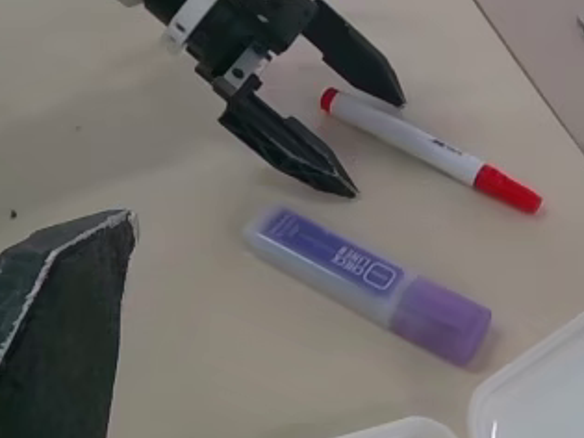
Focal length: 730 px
- Compared with point (34,245), is point (542,219) farther from the camera? Write 1 for yes and 0 for no.
= 1
- Compared with point (566,205), is point (6,396) farther from the camera? Write 1 for yes and 0 for no.
= 0
- Compared with point (93,420), is point (2,399) farther from the camera? Write 1 for yes and 0 for no.
= 0
